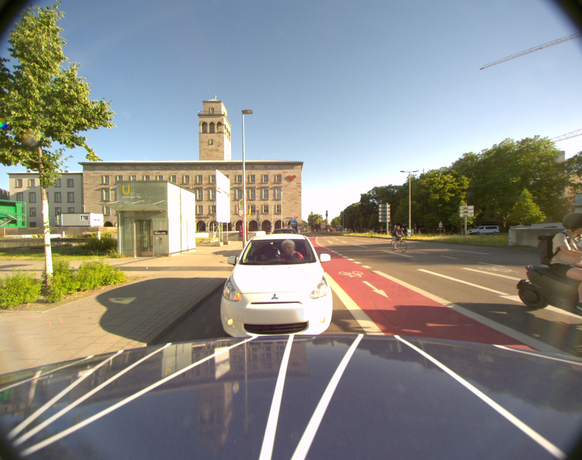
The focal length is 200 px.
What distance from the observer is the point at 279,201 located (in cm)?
5599

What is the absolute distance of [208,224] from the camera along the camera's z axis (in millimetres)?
55756

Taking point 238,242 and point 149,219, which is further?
point 238,242

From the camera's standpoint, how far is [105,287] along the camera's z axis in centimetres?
547

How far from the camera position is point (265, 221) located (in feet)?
195

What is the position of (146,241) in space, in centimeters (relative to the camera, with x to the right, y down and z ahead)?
(-832, 54, 1172)

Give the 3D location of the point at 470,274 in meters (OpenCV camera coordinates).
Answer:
(5.99, 1.42, 6.87)

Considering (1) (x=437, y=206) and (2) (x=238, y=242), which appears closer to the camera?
(2) (x=238, y=242)

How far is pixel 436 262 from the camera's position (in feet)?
30.4

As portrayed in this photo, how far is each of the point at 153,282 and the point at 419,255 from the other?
41.3ft

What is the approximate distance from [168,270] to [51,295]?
3.73 m

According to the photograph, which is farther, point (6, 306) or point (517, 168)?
point (517, 168)

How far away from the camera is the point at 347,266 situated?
8980 millimetres

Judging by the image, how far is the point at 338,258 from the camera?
11.3 m

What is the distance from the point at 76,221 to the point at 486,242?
67.9m

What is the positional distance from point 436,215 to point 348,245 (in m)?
45.4

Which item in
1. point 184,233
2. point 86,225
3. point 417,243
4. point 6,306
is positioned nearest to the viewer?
point 6,306

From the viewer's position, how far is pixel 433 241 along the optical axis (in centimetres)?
1894

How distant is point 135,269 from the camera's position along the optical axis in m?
8.38

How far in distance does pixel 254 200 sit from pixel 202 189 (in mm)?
14472

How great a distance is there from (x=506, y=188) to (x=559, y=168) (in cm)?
2329

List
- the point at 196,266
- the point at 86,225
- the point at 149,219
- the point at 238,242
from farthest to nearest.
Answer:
the point at 86,225 → the point at 238,242 → the point at 149,219 → the point at 196,266

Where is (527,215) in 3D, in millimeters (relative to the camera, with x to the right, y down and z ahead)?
(30079, -2189, 26084)
